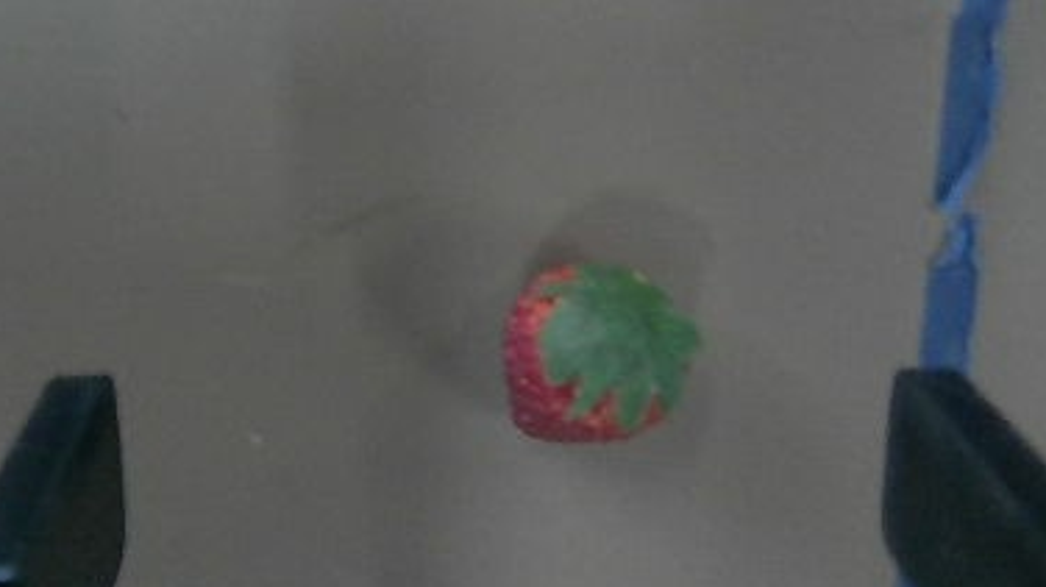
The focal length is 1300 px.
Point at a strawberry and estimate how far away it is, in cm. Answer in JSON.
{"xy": [596, 346], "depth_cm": 21.4}
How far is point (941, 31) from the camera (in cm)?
22.9
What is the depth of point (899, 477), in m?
0.141
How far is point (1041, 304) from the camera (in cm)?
24.1
